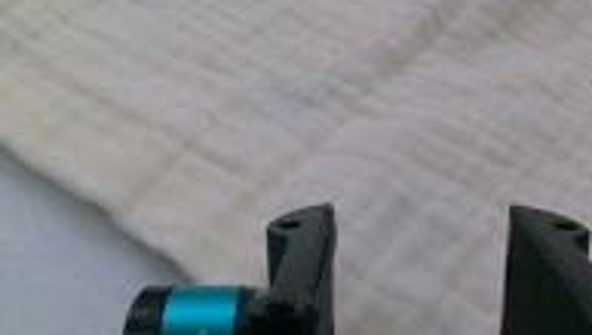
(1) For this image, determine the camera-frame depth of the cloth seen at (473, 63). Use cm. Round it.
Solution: About 19 cm from the camera.
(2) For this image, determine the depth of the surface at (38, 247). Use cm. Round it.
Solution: About 15 cm from the camera.
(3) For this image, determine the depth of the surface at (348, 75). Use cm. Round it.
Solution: About 18 cm from the camera.
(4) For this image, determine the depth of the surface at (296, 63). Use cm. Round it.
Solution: About 19 cm from the camera.
